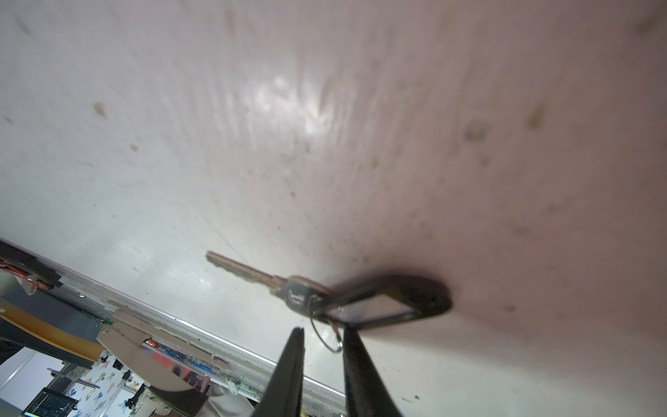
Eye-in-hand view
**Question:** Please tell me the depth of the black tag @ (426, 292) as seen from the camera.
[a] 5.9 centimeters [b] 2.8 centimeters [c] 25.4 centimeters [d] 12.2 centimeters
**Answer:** [a]

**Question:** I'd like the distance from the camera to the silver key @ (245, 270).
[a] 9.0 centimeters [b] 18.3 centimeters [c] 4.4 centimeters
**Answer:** [a]

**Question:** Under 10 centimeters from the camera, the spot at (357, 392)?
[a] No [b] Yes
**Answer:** [b]

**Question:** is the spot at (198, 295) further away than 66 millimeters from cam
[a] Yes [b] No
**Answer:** [a]

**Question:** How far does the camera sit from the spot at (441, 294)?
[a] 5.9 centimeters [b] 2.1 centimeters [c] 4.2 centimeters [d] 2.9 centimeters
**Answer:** [a]

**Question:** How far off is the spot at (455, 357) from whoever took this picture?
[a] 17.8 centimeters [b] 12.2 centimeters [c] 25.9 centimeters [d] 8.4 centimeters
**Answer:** [d]

